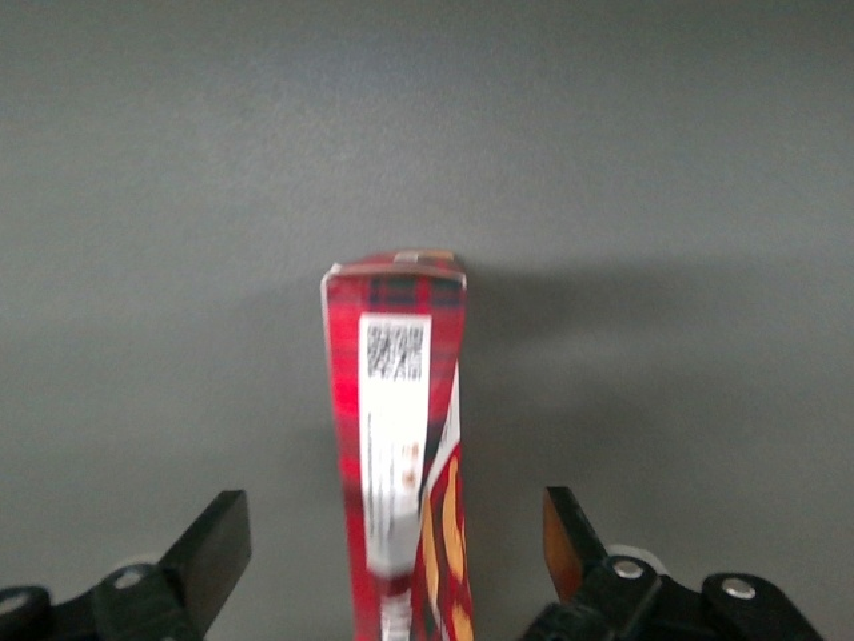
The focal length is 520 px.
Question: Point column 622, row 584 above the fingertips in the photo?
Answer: No.

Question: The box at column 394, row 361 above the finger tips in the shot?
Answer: Yes.

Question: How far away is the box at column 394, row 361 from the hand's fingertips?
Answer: 4.7 centimeters.

